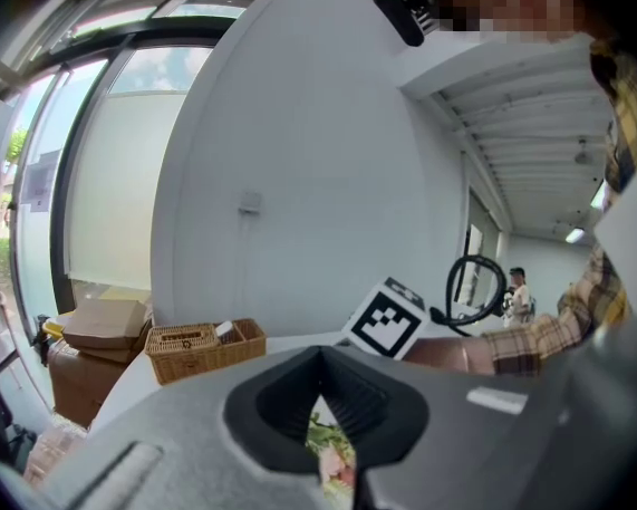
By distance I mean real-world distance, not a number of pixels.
1. How far is pixel (286, 237) from pixel (202, 190)? A rough figure will do.
394 mm
2. I want to know how far pixel (318, 313) is from the camera. A rough figure will do.
848 mm
3. distance camera pixel (286, 237)
A rough figure will do.
730 mm
4. What is the true 3D distance from pixel (325, 342) to pixel (340, 224)? A rough figure will do.
553 mm
5. Is it more than 300 mm from the camera to pixel (202, 190)? Yes or no?
yes
6. what is distance of pixel (209, 298) to the camera
A rough figure will do.
608 mm
7. Is pixel (325, 342) nearer the camera than pixel (314, 327), or is it the reverse?
pixel (325, 342)
